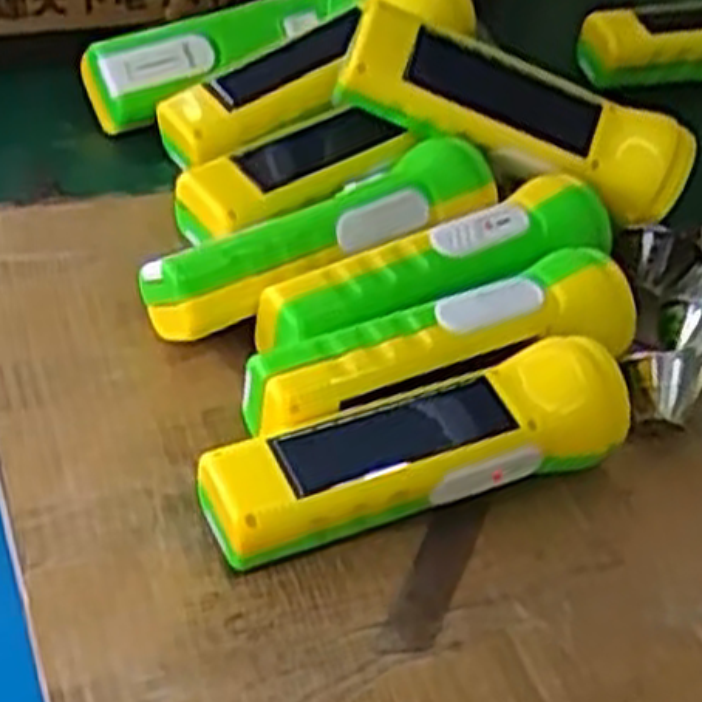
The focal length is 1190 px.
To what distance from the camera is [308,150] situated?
0.58m

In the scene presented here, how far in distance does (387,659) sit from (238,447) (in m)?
0.09

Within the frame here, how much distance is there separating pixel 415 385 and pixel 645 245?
0.521 feet

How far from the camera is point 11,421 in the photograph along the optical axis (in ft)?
1.50

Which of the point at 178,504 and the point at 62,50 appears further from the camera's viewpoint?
the point at 62,50

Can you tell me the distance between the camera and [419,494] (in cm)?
43.5

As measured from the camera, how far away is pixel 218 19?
632 millimetres

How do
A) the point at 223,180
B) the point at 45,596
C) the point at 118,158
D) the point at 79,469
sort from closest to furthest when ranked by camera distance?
the point at 45,596, the point at 79,469, the point at 223,180, the point at 118,158

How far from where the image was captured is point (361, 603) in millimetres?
424

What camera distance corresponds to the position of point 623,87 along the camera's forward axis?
73.7 cm

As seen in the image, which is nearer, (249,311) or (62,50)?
(249,311)

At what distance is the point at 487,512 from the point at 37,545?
0.17 metres

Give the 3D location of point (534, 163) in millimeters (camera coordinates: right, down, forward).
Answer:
(87, -88, 591)

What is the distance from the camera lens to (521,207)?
545mm

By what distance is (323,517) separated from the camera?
422 mm

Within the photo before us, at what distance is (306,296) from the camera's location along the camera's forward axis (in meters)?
0.48

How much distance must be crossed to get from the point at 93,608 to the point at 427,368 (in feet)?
0.53

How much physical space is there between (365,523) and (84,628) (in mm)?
110

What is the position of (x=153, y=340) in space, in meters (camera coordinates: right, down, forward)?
(-0.086, -0.004, 0.516)

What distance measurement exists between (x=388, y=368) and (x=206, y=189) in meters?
0.15

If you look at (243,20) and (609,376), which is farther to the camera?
(243,20)

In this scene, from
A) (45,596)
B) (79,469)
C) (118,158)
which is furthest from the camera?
(118,158)

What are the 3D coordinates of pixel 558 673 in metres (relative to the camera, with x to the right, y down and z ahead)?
(0.074, 0.115, 0.420)
